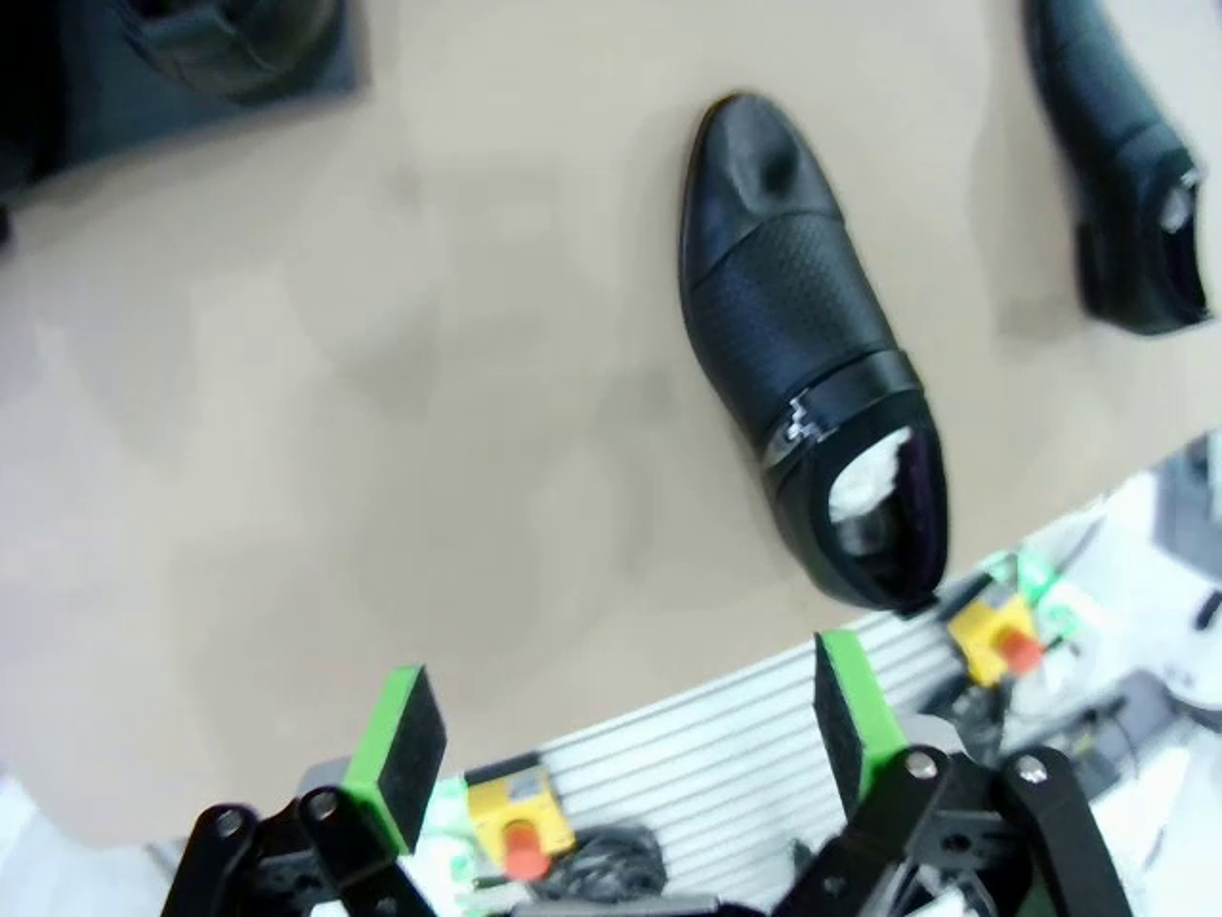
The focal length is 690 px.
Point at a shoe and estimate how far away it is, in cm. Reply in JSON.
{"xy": [791, 335], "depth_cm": 30.9}
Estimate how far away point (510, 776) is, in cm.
55.0
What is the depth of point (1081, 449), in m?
0.45
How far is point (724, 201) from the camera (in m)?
0.31
